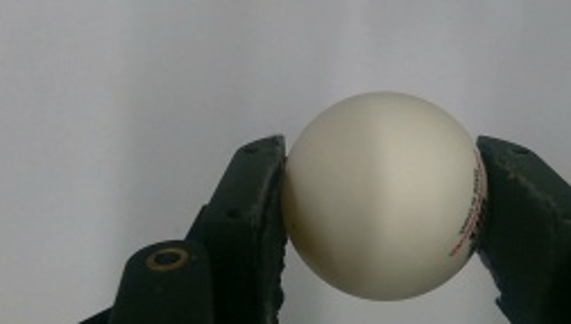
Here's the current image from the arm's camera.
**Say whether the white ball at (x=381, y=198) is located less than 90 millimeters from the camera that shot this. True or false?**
true

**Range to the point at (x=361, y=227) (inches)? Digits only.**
2.9

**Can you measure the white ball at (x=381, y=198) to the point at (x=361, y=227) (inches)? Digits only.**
0.2

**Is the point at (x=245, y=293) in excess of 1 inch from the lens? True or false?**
true

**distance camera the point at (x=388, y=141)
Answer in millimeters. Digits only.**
76

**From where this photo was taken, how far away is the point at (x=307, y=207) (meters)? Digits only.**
0.080

